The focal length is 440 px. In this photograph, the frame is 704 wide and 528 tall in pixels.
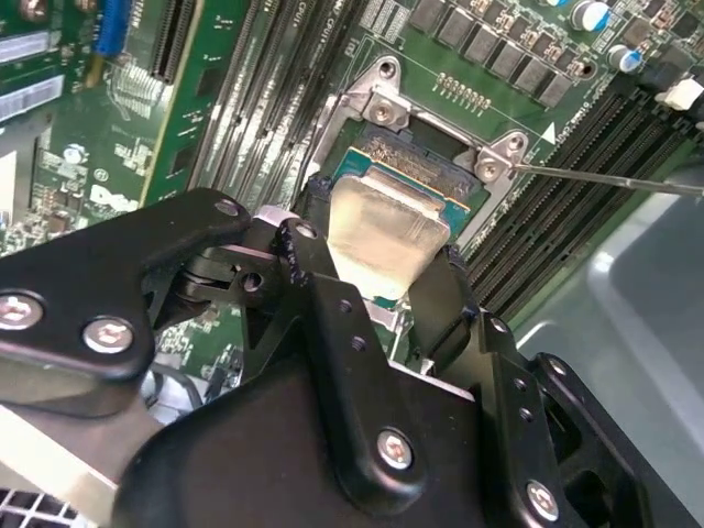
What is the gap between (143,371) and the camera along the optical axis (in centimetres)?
6.2

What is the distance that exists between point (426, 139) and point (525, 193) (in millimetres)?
47

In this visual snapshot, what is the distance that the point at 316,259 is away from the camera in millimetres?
104

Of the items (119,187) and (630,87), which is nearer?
(630,87)

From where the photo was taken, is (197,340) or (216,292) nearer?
(216,292)

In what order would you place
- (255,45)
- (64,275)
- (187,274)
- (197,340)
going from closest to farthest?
(64,275), (187,274), (255,45), (197,340)

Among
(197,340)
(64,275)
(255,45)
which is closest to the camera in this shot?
(64,275)

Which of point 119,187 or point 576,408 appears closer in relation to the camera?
point 576,408

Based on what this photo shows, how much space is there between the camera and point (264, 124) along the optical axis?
0.525 feet

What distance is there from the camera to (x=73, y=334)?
5.8cm

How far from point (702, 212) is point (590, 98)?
6.0cm

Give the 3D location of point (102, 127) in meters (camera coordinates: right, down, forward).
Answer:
(-0.093, -0.051, 0.163)

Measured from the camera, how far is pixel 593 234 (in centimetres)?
18.5

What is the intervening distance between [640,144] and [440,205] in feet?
0.279

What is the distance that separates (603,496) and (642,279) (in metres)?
0.113

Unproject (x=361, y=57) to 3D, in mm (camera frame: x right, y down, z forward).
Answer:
(4, -69, 148)

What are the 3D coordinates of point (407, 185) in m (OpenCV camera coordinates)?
(0.019, -0.025, 0.140)

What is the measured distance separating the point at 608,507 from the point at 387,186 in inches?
3.85

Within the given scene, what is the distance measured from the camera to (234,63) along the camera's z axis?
14.7 cm

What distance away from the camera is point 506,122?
0.159 metres

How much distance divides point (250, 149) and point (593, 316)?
15.6 cm

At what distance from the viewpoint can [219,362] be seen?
236 mm

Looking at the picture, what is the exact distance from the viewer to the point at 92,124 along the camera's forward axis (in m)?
0.163
